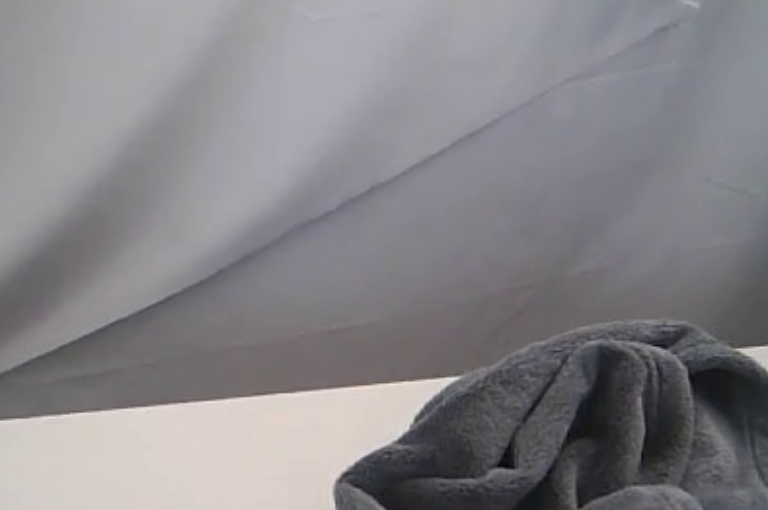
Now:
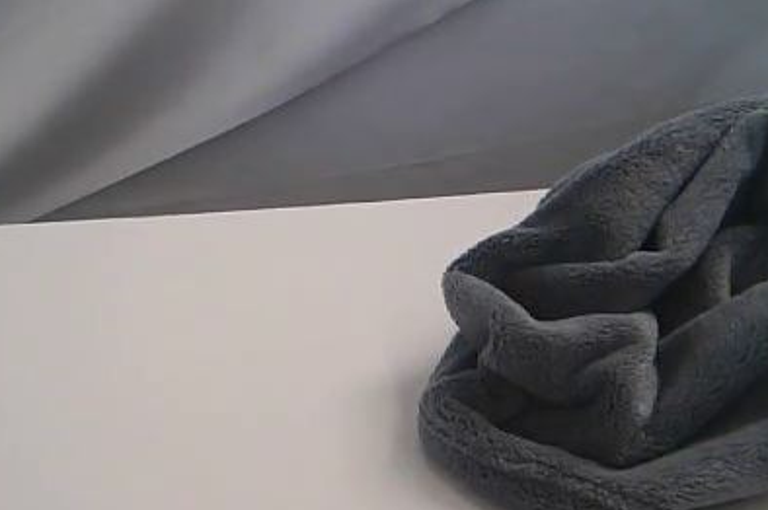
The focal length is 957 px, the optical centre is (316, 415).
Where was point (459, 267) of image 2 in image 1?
[346, 479]
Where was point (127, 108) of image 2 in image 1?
[49, 289]
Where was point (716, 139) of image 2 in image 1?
[557, 367]
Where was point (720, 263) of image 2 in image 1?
[567, 475]
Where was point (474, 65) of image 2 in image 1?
[371, 245]
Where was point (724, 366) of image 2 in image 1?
out of view
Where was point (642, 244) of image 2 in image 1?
[500, 460]
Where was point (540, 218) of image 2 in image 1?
[415, 437]
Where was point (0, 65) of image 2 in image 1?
out of view
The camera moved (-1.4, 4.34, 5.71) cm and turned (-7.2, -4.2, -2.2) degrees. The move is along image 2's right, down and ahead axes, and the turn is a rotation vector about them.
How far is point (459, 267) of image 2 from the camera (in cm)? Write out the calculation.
Same point in image 1: (346, 479)
Lens distortion: small
Without the rotation = (346, 479) rotated by (7.2, 4.2, 2.2) degrees = (416, 361)
Disparity in y = 361 − 267 = 94 px
Pixels from centre = 361 − 415 = -54 px
Depth = (focal length × move down − pixels from centre × move ahead) / disparity = (957 × 4.34 − (-54) × 5.71) / 94 = (4153.38 − (-308.34)) / 94 = 4461.72 / 94 = 47.5 cm
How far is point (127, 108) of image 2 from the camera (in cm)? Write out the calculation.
Same point in image 1: (49, 289)
Lens distortion: small
Without the rotation = (49, 289) rotated by (7.2, 4.2, 2.2) degrees = (125, 158)
Disparity in y = 158 − 108 = 50 px
Pixels from centre = 158 − 415 = -257 px
Depth = (focal length × move down − pixels from centre × move ahead) / disparity = (957 × 4.34 − (-257) × 5.71) / 50 = (4153.38 − (-1467.47)) / 50 = 5620.85 / 50 = 112.4 cm
